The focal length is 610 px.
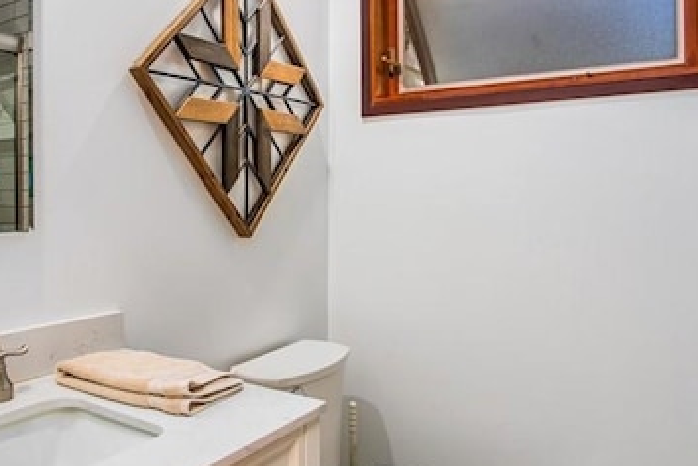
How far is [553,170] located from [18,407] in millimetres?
1577

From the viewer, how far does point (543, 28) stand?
6.73 feet

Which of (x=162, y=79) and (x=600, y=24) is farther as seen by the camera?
(x=600, y=24)

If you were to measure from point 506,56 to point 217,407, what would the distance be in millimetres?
1520

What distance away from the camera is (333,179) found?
226 centimetres

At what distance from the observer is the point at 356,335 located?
7.34 ft

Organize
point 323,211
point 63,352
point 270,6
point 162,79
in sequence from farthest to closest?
point 323,211 → point 270,6 → point 162,79 → point 63,352

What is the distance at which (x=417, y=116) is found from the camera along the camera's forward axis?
2.11 metres

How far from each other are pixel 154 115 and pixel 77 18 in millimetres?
303

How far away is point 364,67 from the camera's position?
2.19 meters

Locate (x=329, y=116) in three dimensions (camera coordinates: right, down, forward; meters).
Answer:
(-0.08, -0.43, 2.25)

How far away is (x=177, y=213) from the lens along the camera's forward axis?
1.59m

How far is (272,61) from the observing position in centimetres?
191

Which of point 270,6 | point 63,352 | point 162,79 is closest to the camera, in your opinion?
point 63,352

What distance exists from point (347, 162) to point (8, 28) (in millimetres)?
1297

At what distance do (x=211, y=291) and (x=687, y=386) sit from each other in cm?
130

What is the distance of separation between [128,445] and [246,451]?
0.80 ft

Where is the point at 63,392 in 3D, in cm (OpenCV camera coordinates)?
(-57, 32, 115)

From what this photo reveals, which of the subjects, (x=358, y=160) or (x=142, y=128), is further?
(x=358, y=160)

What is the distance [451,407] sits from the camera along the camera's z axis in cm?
209

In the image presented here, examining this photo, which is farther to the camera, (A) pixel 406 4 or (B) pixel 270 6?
(A) pixel 406 4

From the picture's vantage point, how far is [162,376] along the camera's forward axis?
1.12 metres

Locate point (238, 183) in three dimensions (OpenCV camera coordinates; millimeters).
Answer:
(-337, -148, 1793)
